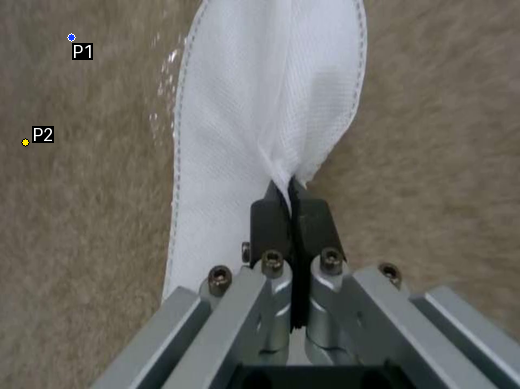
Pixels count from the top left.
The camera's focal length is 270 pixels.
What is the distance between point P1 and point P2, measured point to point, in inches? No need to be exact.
3 in

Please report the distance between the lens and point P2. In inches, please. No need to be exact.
8 in

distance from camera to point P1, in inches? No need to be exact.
9 in

